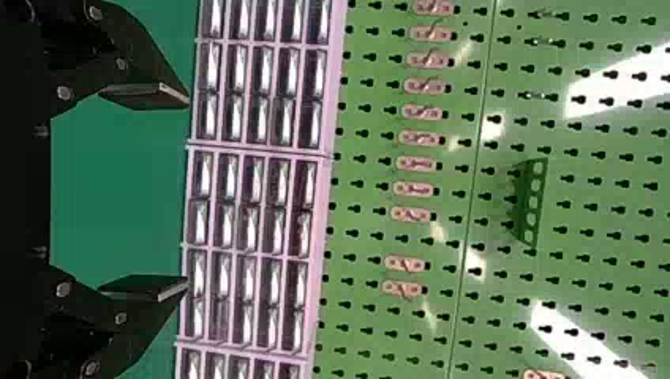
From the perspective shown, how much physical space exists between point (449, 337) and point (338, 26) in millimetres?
625

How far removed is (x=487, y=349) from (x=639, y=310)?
293 mm

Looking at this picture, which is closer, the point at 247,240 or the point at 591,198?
the point at 247,240

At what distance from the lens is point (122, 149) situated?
1.398 ft

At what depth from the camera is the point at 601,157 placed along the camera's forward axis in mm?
644

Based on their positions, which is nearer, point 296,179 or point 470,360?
point 296,179

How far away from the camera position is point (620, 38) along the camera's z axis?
2.032 feet

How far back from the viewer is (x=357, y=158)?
2.314ft

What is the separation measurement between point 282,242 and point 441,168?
1.133ft

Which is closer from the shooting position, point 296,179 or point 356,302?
point 296,179

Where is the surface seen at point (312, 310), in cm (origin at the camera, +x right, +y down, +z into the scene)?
(-4.3, 20.4, 59.1)

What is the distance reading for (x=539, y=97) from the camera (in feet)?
2.11

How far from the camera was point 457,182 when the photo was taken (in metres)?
0.66

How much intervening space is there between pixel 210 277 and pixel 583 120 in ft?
2.39

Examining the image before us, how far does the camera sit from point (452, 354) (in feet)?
2.24

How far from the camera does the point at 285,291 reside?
1.798 feet

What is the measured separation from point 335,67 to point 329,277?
1.330 feet

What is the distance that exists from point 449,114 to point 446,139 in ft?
0.16

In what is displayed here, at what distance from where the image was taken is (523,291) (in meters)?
0.66

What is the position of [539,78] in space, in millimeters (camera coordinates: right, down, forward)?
(382, -216, 636)

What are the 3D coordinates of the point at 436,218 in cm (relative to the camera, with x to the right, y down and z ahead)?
(19.7, 5.1, 67.1)
